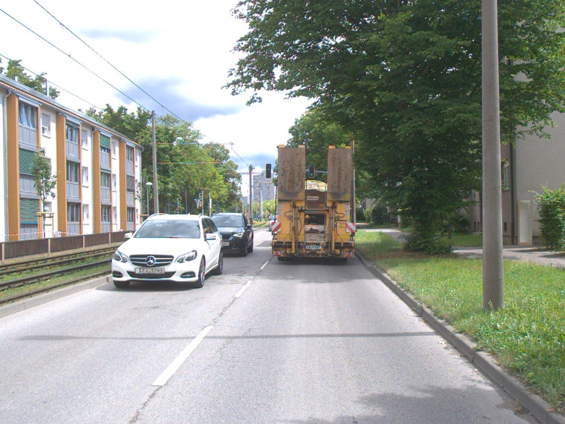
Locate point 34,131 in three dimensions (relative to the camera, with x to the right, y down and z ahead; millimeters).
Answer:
(-14628, -4542, 37619)

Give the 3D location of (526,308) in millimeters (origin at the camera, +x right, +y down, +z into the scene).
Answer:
(3112, 1167, 7812)

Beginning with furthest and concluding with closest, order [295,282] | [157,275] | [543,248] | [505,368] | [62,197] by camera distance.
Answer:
1. [62,197]
2. [543,248]
3. [295,282]
4. [157,275]
5. [505,368]

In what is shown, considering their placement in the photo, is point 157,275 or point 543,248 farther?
point 543,248

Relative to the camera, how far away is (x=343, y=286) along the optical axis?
13.6 meters

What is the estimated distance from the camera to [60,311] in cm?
1014

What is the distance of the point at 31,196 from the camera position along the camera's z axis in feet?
120

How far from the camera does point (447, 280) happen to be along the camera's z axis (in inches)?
459

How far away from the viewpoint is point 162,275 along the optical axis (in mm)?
12624

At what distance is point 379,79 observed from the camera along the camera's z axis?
1993 cm

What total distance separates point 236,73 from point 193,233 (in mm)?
10550

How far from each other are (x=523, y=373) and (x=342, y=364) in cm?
184

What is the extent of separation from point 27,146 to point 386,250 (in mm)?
23897

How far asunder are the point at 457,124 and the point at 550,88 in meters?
5.64

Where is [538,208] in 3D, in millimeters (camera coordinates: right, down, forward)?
(9347, -115, 22359)

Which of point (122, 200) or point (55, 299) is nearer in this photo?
point (55, 299)

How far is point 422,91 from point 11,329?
43.6 ft

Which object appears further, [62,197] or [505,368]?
[62,197]

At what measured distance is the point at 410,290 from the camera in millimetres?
11411

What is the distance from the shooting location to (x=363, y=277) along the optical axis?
613 inches

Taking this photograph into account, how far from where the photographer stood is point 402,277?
43.0 feet

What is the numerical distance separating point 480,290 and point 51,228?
35.5 m

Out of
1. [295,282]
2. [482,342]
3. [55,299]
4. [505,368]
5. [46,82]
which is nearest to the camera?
[505,368]
